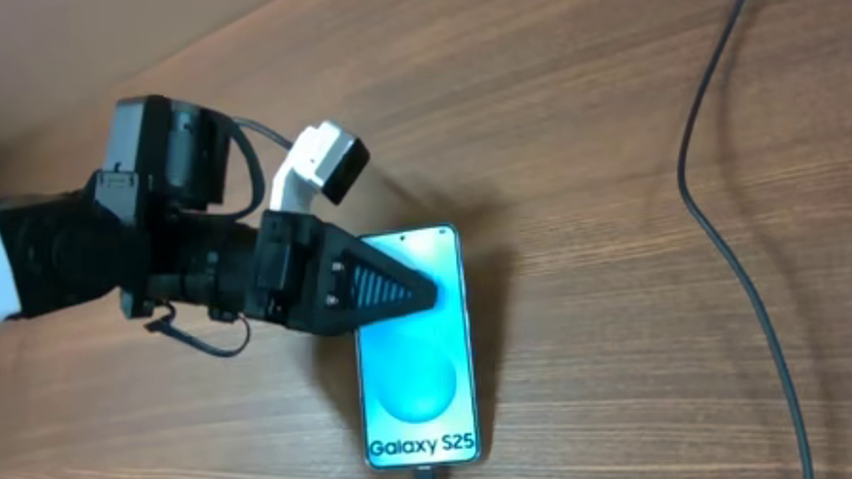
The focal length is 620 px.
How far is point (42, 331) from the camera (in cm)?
68.8
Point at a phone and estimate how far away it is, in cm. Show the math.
Pixel: (415, 348)
Endpoints: (358, 353), (468, 342)
Span in the image = √((468 − 358)² + (353 − 342)²) = 111 px
Actual span ≈ 6.8 cm
Depth = focal length × actual span / span in the image = 620 × 6.8 / 111 = 38.0 cm
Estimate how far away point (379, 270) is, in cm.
34.8
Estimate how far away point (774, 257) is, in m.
0.316
